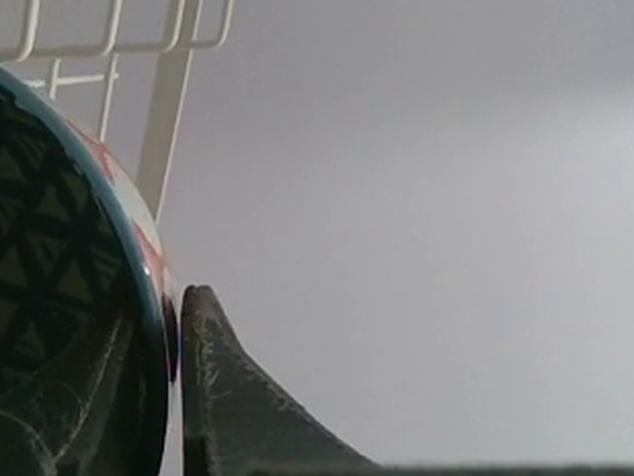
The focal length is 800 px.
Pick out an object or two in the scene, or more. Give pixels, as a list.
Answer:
- blue bowl (21, 191)

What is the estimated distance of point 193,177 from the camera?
0.59 m

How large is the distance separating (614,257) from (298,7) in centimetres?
35.5

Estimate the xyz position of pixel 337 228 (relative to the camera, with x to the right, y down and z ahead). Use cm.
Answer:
(1.4, -0.8, 63.6)

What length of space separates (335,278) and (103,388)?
0.54m

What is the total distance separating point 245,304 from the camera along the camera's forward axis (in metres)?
0.60

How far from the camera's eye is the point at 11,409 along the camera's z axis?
0.280 feet

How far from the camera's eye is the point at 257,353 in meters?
0.11

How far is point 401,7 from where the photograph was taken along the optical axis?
668 millimetres

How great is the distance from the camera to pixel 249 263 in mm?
606

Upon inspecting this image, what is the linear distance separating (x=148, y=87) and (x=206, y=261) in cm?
13.7

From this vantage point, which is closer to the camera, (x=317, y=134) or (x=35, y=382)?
(x=35, y=382)

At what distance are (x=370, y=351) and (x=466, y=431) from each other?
0.11 metres

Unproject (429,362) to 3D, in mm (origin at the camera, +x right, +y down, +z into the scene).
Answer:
(87, 97, 663)

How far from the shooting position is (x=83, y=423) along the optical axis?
0.09 metres

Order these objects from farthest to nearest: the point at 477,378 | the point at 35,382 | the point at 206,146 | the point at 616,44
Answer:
the point at 616,44 > the point at 477,378 > the point at 206,146 > the point at 35,382

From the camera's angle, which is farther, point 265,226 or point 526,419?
point 526,419

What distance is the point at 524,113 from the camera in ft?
2.33
